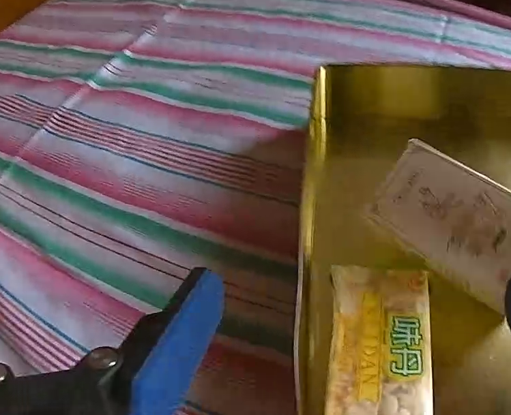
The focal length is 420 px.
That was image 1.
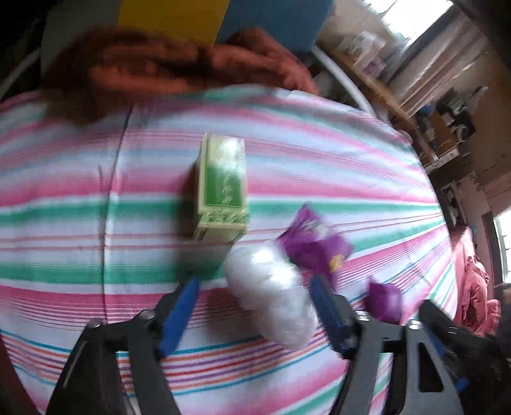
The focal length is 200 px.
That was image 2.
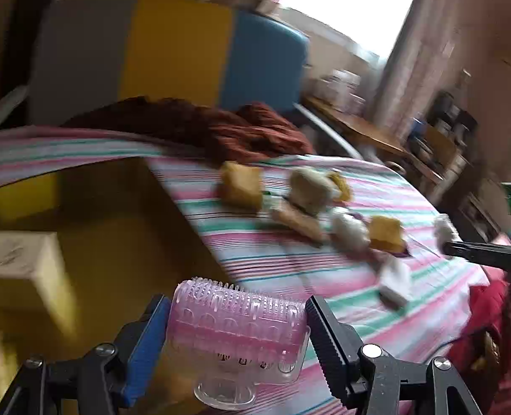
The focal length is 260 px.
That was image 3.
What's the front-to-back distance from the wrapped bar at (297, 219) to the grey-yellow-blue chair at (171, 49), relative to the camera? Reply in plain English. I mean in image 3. The additional distance from the camera to the grey-yellow-blue chair at (171, 49), beyond the wrapped bar at (297, 219), is 425 mm.
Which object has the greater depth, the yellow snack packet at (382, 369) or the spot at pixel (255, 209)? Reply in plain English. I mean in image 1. Depth comparison of the yellow snack packet at (382, 369) and the spot at pixel (255, 209): the farther is the spot at pixel (255, 209).
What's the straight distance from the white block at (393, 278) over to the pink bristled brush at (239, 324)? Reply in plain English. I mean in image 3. A string stretched from the white block at (393, 278) to the pink bristled brush at (239, 324) would measure 331 mm.
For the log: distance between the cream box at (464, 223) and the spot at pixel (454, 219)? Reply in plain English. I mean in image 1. The direct distance between the cream box at (464, 223) and the spot at pixel (454, 219) works out to 5 mm.
